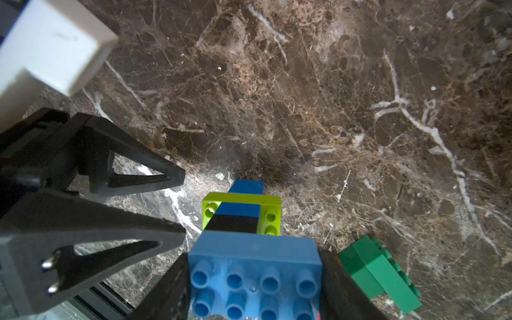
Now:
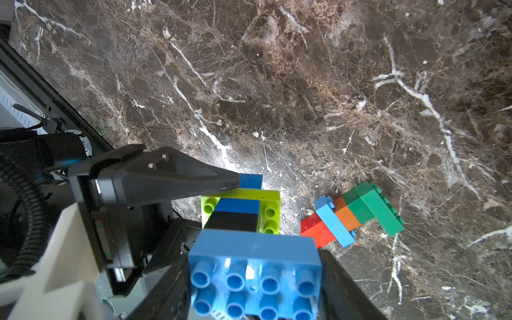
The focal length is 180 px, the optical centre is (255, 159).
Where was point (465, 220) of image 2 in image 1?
[482, 278]
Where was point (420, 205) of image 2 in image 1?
[431, 263]
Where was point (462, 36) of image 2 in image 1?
[475, 58]
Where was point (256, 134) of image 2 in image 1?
[220, 175]
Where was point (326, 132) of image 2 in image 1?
[314, 173]
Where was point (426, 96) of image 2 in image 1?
[435, 130]
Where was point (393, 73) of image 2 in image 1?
[396, 100]
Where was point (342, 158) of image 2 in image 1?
[336, 207]
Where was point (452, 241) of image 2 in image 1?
[468, 304]
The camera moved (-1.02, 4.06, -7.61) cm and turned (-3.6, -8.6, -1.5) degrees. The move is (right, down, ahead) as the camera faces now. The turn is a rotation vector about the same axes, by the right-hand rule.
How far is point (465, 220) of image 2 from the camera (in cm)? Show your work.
In image 1: (482, 278)
Lens distortion: small, but non-square pixels can throw off triangulation
Estimated depth ≈ 23.9 cm
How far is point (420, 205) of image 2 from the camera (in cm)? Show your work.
In image 1: (431, 263)
Lens distortion: small, but non-square pixels can throw off triangulation
Estimated depth ≈ 24.8 cm
